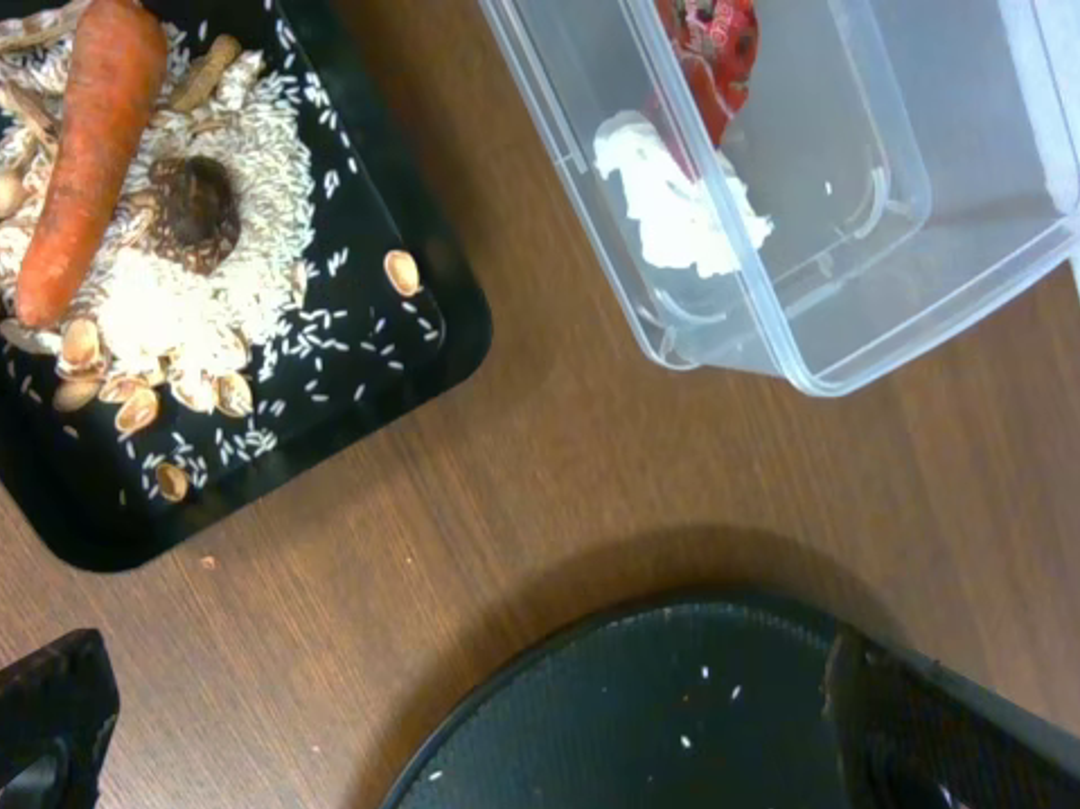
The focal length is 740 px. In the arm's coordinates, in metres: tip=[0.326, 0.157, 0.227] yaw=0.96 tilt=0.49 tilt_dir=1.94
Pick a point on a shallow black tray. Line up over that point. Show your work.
Shallow black tray: pixel (71, 476)
Spot straight below the gripper: (325, 458)
Gap right in the picture ≈ -0.099 m
Gap up in the picture ≈ -0.007 m
Picture right, in the arm's axes = (cos(yaw), sin(yaw)) = (cos(0.96), sin(0.96)) = (0.574, 0.819)
Picture up, in the arm's axes = (-sin(yaw), cos(yaw)) = (-0.819, 0.574)
Move = gap right × picture right + gap up × picture up = -0.099 × (0.574, 0.819) + (-0.007) × (-0.819, 0.574) = (-0.051, -0.085) m
Goal = tip + move = (0.326, 0.157) + (-0.051, -0.085) = (0.275, 0.072) m
Length of the move = √((-0.051)² + (-0.085)²) = 0.099 m
Already lined up (within 0.02 m)? 0.099 ≥ 0.02, so no
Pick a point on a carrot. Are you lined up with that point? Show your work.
Carrot: pixel (120, 43)
Spot straight below the gripper: (325, 458)
Gap right in the picture ≈ -0.074 m
Gap up in the picture ≈ 0.152 m
Picture right, in the arm's axes = (cos(yaw), sin(yaw)) = (cos(0.96), sin(0.96)) = (0.574, 0.819)
Picture up, in the arm's axes = (-sin(yaw), cos(yaw)) = (-0.819, 0.574)
Move = gap right × picture right + gap up × picture up = -0.074 × (0.574, 0.819) + 0.152 × (-0.819, 0.574) = (-0.167, 0.027) m
Goal = tip + move = (0.326, 0.157) + (-0.167, 0.027) = (0.159, 0.184) m
Length of the move = √((-0.167)² + 0.027²) = 0.169 m
Lined up (within 0.02 m)? 0.169 ≥ 0.02, so no
